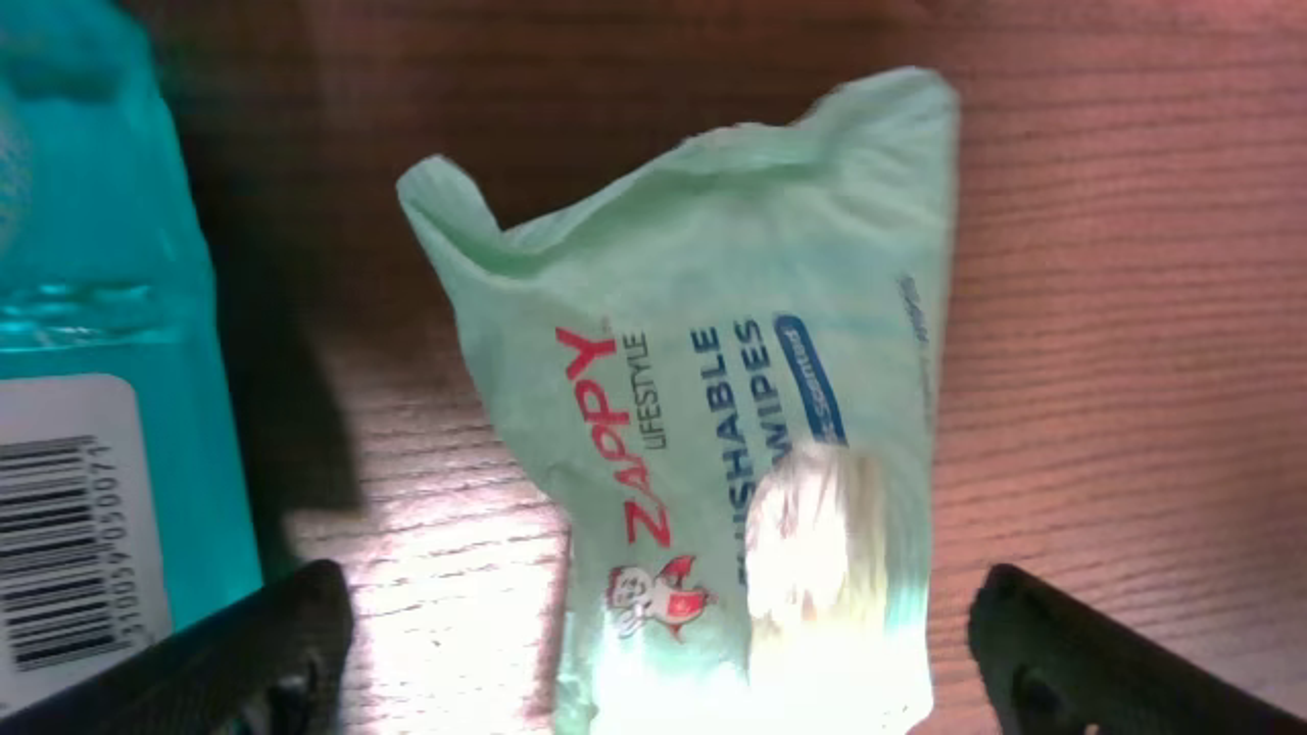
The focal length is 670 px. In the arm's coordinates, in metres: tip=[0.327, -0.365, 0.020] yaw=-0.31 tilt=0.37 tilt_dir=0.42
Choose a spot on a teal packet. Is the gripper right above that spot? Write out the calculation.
Teal packet: at (701, 317)
Where the gripper would land: (651, 602)
Offset right in the picture ≈ 0.003 m
Offset up in the picture ≈ 0.042 m
Picture right, in the arm's axes = (cos(yaw), sin(yaw)) = (cos(-0.31), sin(-0.31)) = (0.952, -0.305)
Picture up, in the arm's axes = (-sin(yaw), cos(yaw)) = (0.305, 0.952)
Move = offset right × picture right + offset up × picture up = 0.003 × (0.952, -0.305) + 0.042 × (0.305, 0.952) = (0.016, 0.039) m
Target = tip + move = (0.327, -0.365) + (0.016, 0.039) = (0.343, -0.326) m
Length of the move = √(0.016² + 0.039²) = 0.042 m
Lined up (within 0.02 m)? 0.042 ≥ 0.02, so no
